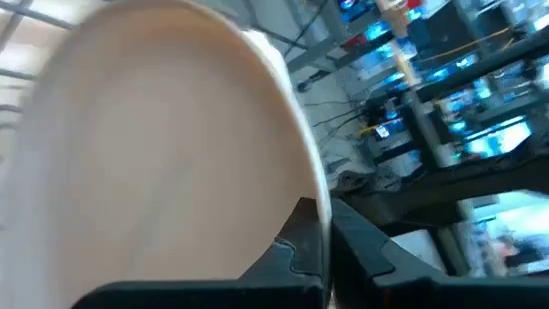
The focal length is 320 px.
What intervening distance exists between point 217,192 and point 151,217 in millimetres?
42

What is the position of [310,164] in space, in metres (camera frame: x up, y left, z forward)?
(-0.003, -0.010, 0.093)

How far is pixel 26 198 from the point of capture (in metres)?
0.168

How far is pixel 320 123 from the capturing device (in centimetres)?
293.8

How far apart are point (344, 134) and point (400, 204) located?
2.938 meters

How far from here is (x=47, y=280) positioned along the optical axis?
0.164 metres

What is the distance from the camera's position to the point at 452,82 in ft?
3.106

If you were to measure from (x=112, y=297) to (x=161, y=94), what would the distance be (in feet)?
0.403

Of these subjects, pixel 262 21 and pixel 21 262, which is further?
pixel 262 21

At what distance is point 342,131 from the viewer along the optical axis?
10.899 ft

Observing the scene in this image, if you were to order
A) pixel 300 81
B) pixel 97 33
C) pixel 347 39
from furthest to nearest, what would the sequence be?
1. pixel 300 81
2. pixel 347 39
3. pixel 97 33

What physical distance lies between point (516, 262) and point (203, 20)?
4099mm

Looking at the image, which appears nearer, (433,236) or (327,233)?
(327,233)

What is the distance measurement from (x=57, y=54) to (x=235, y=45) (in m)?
0.094

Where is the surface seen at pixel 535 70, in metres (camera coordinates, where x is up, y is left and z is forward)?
(0.266, -0.825, 0.977)

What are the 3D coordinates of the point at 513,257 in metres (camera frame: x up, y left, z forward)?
(-1.091, -2.532, 3.266)

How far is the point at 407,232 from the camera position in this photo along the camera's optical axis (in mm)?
1029

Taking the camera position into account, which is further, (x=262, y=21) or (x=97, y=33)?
(x=262, y=21)

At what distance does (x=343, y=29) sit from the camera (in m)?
2.056

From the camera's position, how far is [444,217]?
966 mm

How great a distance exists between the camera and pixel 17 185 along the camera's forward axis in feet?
0.544

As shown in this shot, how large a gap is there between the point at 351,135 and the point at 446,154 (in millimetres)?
2565

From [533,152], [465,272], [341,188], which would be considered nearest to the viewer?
[533,152]
